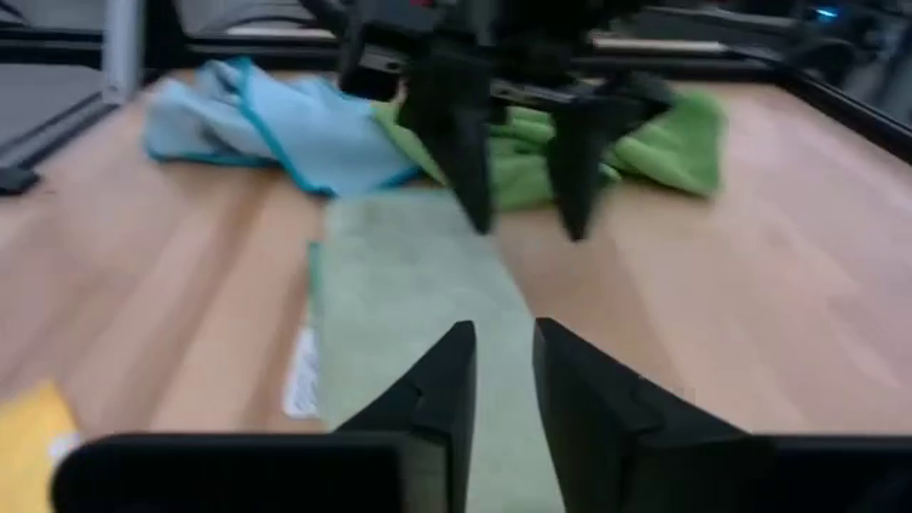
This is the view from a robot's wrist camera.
**Question:** Which way, and how far, should the hand shift sideways to be centered on the yellow towel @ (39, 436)?
[A] left by 172mm
[B] right by 172mm
**Answer:** A

**Question:** Measure the sideways offset of the cloth @ (248, 120) from the jaws.
[A] right by 164mm
[B] left by 164mm
**Answer:** B

**Question:** Looking through the gripper camera, what's the vertical distance between the gripper's aim line and the yellow towel?
[A] up by 71mm
[B] down by 71mm
**Answer:** B

